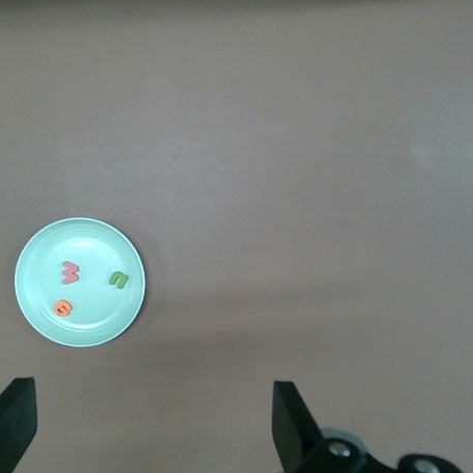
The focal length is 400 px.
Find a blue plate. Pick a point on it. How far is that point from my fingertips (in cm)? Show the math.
Where the fingertips would meet: pixel (158, 389), depth ≈ 16.4 cm
Blue plate: pixel (79, 267), depth ≈ 63.3 cm
Forward = object depth - fingertip depth = 63.3 - 16.4 = 46.9 cm
Right of the fingertips ≈ -15.4 cm
Down from the fingertips ≈ -2.1 cm
Straight-line distance = sqrt(forward^2 + right^2 + down^2) = sqrt(46.9^2 + (-15.4)^2 + (-2.1)^2) = 49.4 cm
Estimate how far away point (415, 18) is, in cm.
61.6
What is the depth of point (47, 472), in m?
0.653
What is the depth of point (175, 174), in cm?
62.9
